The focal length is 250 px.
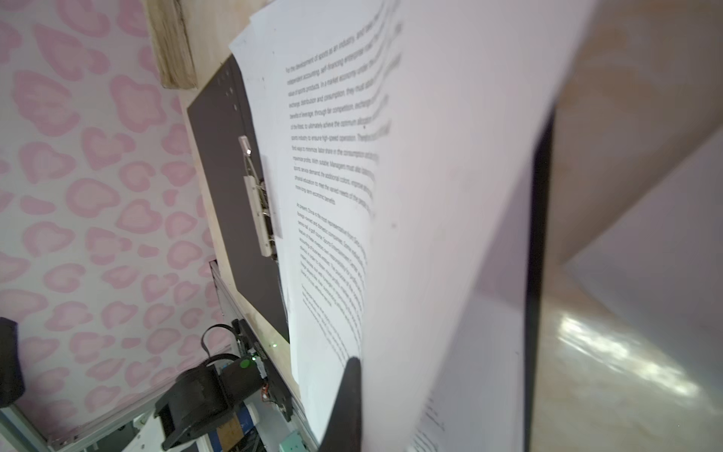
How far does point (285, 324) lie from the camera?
318 millimetres

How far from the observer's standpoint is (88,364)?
556mm

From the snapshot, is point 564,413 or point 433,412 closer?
point 564,413

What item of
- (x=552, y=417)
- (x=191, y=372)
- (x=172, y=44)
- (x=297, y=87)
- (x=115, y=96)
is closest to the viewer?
(x=552, y=417)

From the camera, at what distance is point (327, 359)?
0.720 feet

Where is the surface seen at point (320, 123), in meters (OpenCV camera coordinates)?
(-0.024, -0.060, 0.157)

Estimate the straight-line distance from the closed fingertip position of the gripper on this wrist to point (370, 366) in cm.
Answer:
8.7

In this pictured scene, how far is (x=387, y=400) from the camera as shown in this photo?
0.17 metres

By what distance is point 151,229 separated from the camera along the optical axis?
55.3 centimetres

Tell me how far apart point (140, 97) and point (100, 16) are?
0.11m

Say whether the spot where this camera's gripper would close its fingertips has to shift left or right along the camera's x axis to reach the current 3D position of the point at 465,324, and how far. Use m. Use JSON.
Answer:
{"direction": "right", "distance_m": 0.049}

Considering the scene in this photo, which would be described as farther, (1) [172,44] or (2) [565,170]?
(1) [172,44]

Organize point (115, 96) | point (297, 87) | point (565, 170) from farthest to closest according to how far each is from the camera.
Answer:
point (115, 96) → point (297, 87) → point (565, 170)

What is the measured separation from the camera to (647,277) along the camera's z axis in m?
0.07

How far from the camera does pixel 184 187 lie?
56.7 centimetres

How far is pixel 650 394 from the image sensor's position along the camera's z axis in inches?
3.00

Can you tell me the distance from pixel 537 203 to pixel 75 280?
29.63 inches

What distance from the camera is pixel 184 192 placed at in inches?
22.48

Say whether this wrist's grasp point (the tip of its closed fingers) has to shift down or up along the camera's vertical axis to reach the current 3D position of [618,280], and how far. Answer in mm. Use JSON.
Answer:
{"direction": "up", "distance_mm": 36}

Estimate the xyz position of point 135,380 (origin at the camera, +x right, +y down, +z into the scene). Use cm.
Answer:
(-56.3, 36.0, 63.4)

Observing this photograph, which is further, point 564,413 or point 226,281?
point 226,281

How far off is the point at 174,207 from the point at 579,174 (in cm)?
68.8

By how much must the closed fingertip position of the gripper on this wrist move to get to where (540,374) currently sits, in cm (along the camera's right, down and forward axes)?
(7.2, 0.4, 0.5)

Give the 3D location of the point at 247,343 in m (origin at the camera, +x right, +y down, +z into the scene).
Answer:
(-0.220, 0.215, 0.499)

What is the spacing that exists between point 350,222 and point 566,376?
0.383 feet

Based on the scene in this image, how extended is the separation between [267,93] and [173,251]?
1.854 feet

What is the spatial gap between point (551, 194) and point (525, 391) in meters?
0.08
